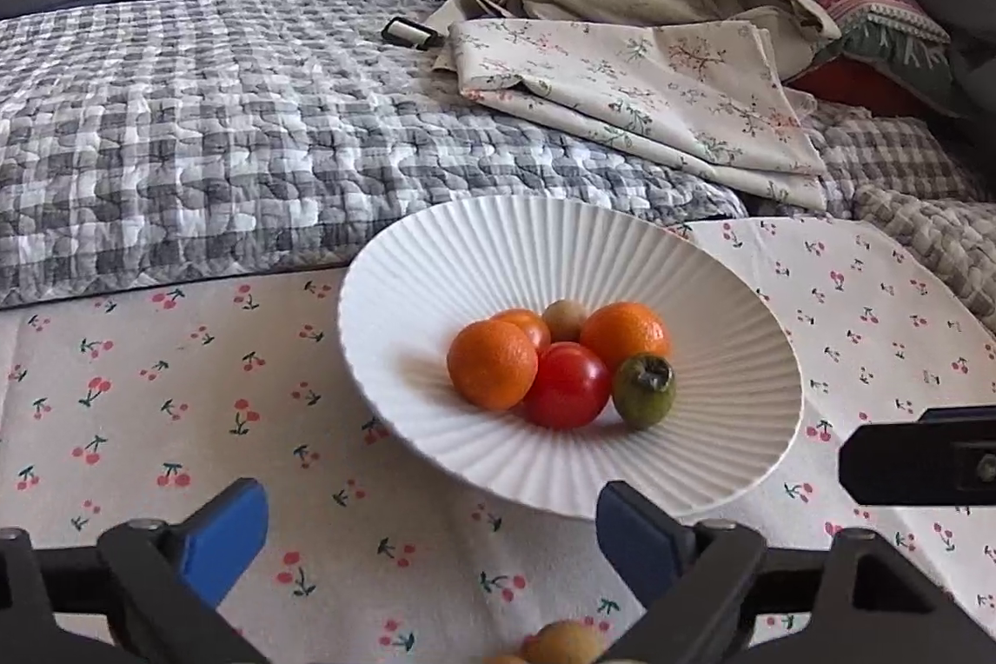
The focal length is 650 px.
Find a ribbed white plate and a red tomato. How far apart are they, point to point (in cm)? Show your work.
Ribbed white plate: pixel (452, 265), depth ≈ 33.5 cm
Red tomato: pixel (568, 395), depth ≈ 26.8 cm
Offset across the image ≈ 7.7 cm
Depth offset = 33.5 - 26.8 = 6.7 cm
Distance = √(offset across the image² + depth offset²) = √(7.7² + 6.7²) = 10.2 cm
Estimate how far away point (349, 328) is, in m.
0.27
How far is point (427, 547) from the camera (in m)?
0.24
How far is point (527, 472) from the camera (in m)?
0.23
